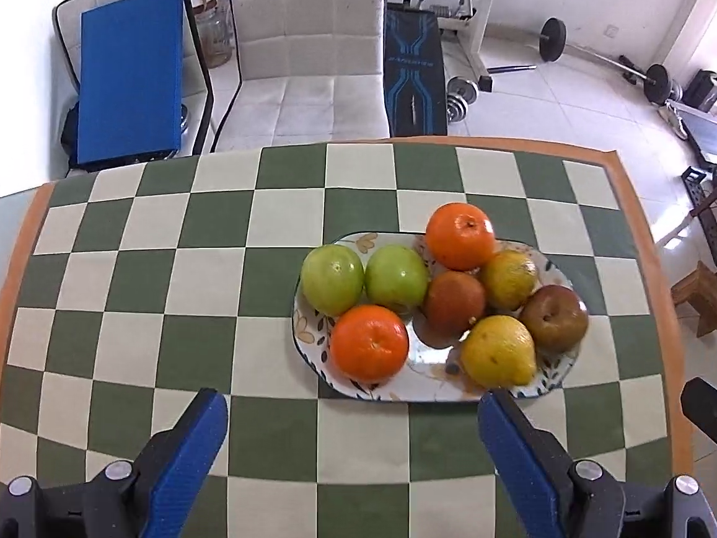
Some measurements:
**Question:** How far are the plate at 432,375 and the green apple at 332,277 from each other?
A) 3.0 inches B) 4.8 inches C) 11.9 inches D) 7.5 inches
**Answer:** B

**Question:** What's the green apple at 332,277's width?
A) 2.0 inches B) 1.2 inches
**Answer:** A

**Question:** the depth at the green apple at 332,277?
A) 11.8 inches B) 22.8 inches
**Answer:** A

